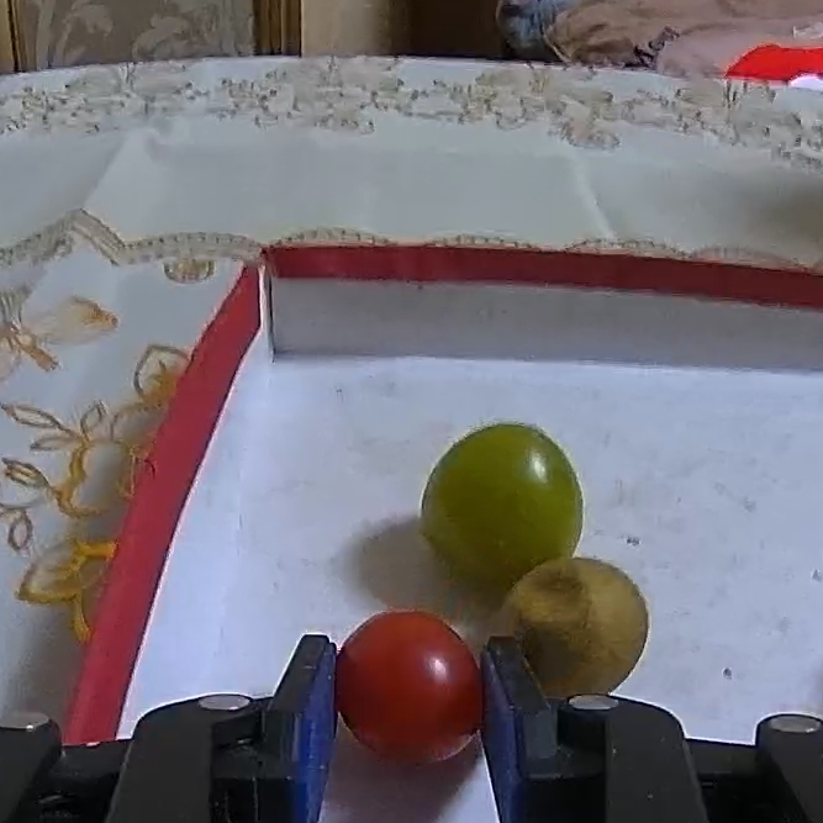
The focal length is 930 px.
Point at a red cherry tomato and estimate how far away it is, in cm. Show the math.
Pixel: (405, 676)
Edge pixels: (408, 611), (408, 763)
Size in the image = 763 - 611 = 152 px
True size ≈ 2.5 cm
Distance = focal length × true size / size in the image = 930 × 2.5 / 152 = 15.3 cm
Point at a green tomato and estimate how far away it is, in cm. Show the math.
Pixel: (501, 499)
Edge pixels: (429, 542), (570, 466)
Size in the image = √((570 - 429)² + (542 - 466)²) = 160 px
True size ≈ 3.3 cm
Distance = focal length × true size / size in the image = 930 × 3.3 / 160 = 19.2 cm
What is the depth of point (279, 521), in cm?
21.2
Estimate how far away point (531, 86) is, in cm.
49.4
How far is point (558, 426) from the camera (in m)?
0.24
